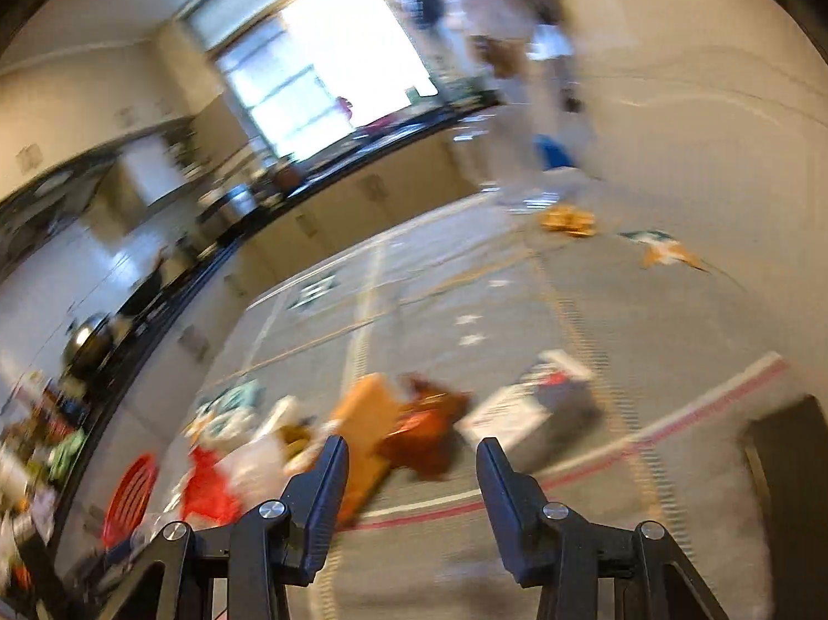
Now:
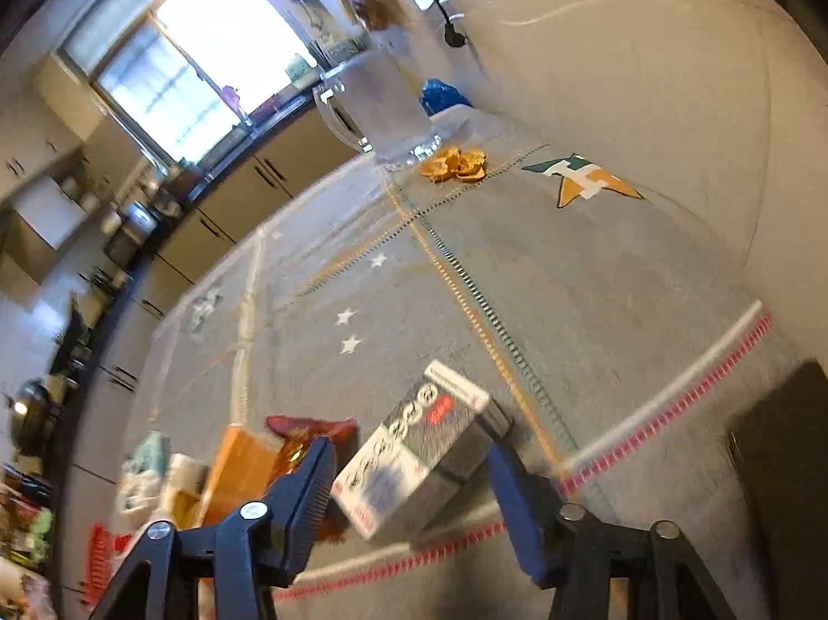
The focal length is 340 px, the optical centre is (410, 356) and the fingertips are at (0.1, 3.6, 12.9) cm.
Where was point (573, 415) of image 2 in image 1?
[637, 407]
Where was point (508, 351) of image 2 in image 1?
[596, 361]
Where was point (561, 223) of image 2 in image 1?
[643, 280]
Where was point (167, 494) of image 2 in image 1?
[268, 427]
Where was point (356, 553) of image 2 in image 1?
[456, 490]
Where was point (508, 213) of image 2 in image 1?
[604, 265]
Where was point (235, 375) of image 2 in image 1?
[352, 347]
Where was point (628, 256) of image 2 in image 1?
[690, 310]
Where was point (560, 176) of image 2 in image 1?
[645, 244]
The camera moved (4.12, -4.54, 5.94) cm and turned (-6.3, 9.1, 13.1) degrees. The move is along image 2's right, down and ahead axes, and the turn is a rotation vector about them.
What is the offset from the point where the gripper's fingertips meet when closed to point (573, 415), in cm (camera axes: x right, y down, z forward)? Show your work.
Same point in image 1: (637, 407)
Lens distortion: significant, but it mostly cancels in the depth
With the camera's turn undone = (637, 407) rotated by (6.3, -9.1, -13.1) degrees = (567, 325)
Parallax in y = 325 - 415 = -90 px
Pixels from centre = 325 - 356 = -31 px
Depth = (focal length * move down - pixels from centre * move ahead) / parallax = (340 * (-4.54) - (-31) * 5.94) / (-90) = (-1543.6 - (-184.14)) / (-90) = -1359.46 / (-90) = 15.1 cm
Right of the camera: about 8.0 cm
Down from the camera: about 2.9 cm
Offset = (right, down, depth) - fingertips = (8.0, 2.9, 15.1) - (0.1, 3.6, 12.9) = (7.9, -0.7, 2.2) cm
If I closed now, would that point be between the fingertips? no
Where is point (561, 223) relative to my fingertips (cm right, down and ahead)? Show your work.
Same point in image 1: (643, 280)
Lens distortion: too large to triangulate
Depth: about 20.3 cm
Right of the camera: about 10.3 cm
Down from the camera: about -9.1 cm
Offset = (right, down, depth) - fingertips = (10.3, -9.1, 20.3) - (0.1, 3.6, 12.9) = (10.2, -12.7, 7.4) cm
If I closed now, would that point be between the fingertips? no
